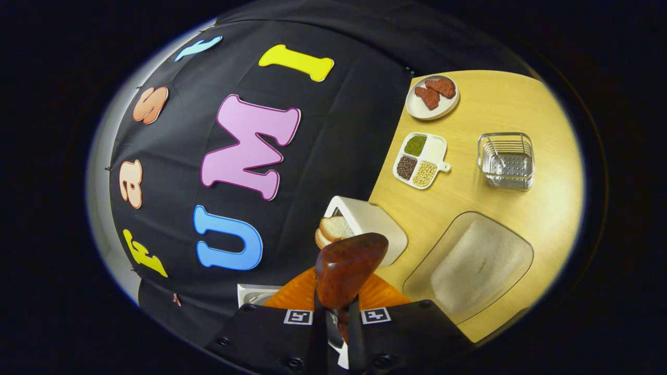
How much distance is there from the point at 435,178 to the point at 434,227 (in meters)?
0.132

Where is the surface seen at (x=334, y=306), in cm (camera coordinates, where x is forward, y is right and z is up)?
(7.8, 0.0, -7.8)

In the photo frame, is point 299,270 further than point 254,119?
Yes

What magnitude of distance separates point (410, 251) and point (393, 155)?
1.081 feet

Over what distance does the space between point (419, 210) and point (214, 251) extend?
760 millimetres

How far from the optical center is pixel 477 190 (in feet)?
0.798

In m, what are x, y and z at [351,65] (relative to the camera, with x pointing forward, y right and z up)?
(0.516, 0.072, 0.613)

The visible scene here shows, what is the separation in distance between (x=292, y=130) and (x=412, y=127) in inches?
15.63

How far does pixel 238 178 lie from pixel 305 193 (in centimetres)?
25.4

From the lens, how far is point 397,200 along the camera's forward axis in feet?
1.491

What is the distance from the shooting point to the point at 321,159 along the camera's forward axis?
597 millimetres

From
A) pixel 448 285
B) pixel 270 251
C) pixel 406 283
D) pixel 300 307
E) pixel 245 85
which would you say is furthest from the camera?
pixel 270 251

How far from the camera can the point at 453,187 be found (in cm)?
30.1

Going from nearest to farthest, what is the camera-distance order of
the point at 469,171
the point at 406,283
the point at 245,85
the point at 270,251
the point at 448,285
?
the point at 448,285
the point at 469,171
the point at 406,283
the point at 245,85
the point at 270,251

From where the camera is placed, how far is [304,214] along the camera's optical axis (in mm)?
629

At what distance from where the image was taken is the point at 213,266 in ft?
1.741

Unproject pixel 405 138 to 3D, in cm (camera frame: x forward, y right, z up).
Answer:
(46.5, 21.9, 18.8)

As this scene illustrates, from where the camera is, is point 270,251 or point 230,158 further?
point 270,251

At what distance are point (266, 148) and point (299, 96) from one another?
24.7cm

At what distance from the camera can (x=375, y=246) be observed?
0.081 metres

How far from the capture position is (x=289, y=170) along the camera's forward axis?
0.570 meters

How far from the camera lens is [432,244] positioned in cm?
31.5
